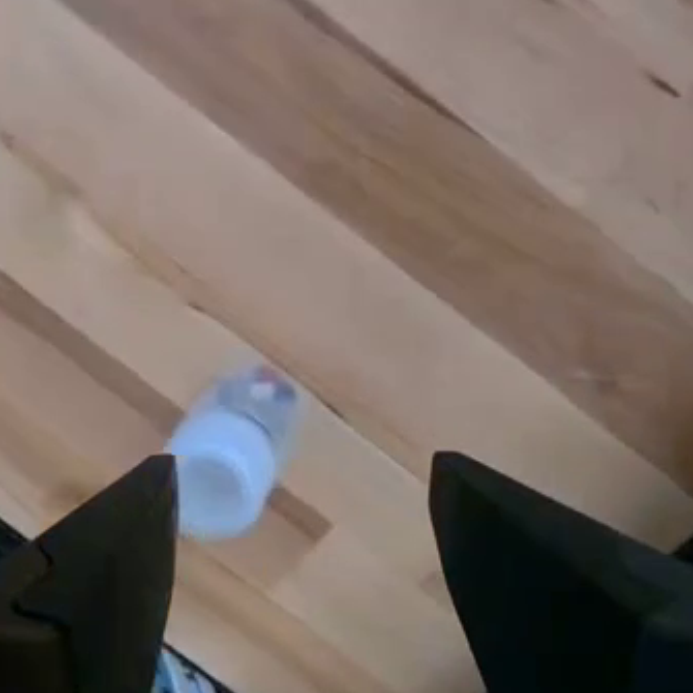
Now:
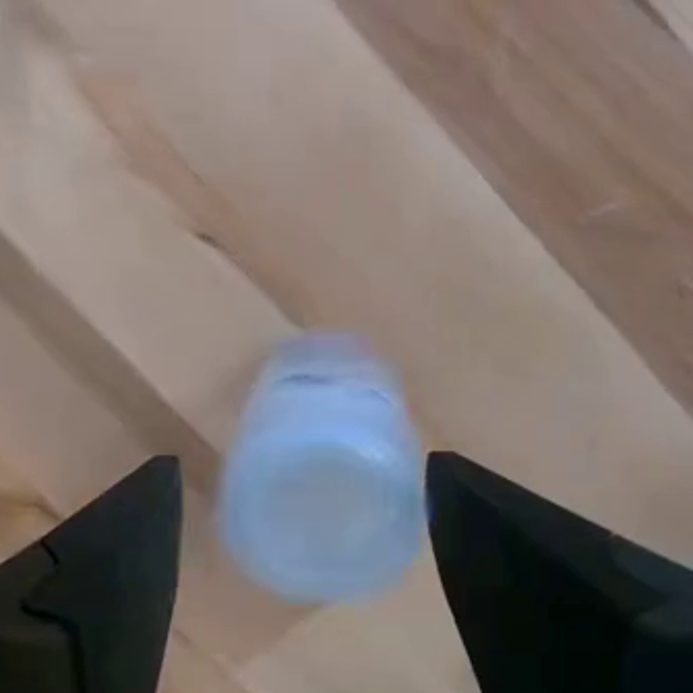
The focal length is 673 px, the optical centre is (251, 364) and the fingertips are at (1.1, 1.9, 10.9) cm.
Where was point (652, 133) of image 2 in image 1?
[475, 197]
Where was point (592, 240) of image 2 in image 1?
[450, 271]
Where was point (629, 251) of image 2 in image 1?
[477, 275]
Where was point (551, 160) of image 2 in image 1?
[410, 224]
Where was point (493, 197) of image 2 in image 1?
[375, 253]
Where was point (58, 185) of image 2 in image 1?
[98, 287]
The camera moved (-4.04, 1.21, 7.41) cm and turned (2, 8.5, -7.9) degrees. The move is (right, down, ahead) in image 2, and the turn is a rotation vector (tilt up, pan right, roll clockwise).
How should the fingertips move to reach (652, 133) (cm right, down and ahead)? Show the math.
Match in image 1: (475, 197)
Lens distortion: small
Corrected for the turn = (475, 197) rotated by (-2, -8.5, 7.9) degrees = (386, 252)
Disparity in x = 386 - 652 = -266 px
Pixels from centre = 386 - 251 = 135 px
Depth = (focal length · move right - pixels from centre · move ahead) / disparity = (673 · (-4.04) - 135 · 7.41) / (-266) = (-2718.92 - 1000.35) / (-266) = -3719.27 / (-266) = 14.0 cm
Right of the camera ≈ 8.5 cm
Down from the camera ≈ -4.9 cm
From the fingertips = (right, down, depth) - fingertips = (8.5, -4.9, 14.0) - (1.1, 1.9, 10.9) = (7.4, -6.8, 3.1) cm
If I closed now, would that point be between the fingertips? no
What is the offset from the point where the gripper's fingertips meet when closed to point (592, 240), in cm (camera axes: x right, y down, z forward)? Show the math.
Match in image 1: (450, 271)
Lens distortion: small
Corrected for the turn = (450, 271) rotated by (-2, -8.5, 7.9) degrees = (354, 318)
Disparity in x = 354 - 592 = -238 px
Pixels from centre = 354 - 251 = 103 px
Depth = (focal length · move right - pixels from centre · move ahead) / disparity = (673 · (-4.04) - 103 · 7.41) / (-238) = (-2718.92 - 763.23) / (-238) = -3482.15 / (-238) = 14.6 cm
Right of the camera = (x - centre x) · depth / focal length = (592 - 251) · 14.6 / 673 = 7.4 cm
Down from the camera = (y - centre y) · depth / focal length = (240 - 364) · 14.6 / 673 = -2.7 cm
From the fingertips = (right, down, depth) - fingertips = (7.4, -2.7, 14.6) - (1.1, 1.9, 10.9) = (6.3, -4.6, 3.7) cm
If I closed now, would that point be between the fingertips? no
